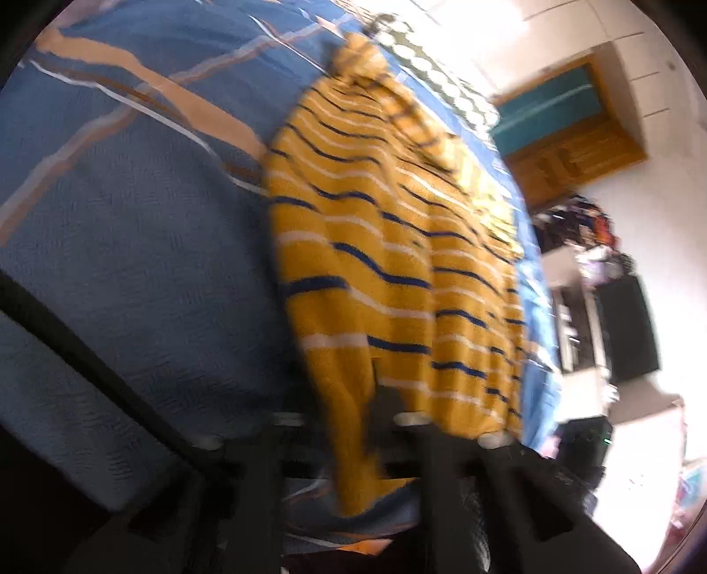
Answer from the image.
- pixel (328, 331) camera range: 11.2 centimeters
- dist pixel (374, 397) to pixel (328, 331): 3.3 centimeters
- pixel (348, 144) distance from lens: 18.3 centimeters
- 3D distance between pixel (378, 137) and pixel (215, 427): 22.1 centimeters
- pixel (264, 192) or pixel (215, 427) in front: pixel (215, 427)
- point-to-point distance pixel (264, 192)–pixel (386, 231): 8.0 centimeters
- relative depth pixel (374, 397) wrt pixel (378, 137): -9.2 centimeters
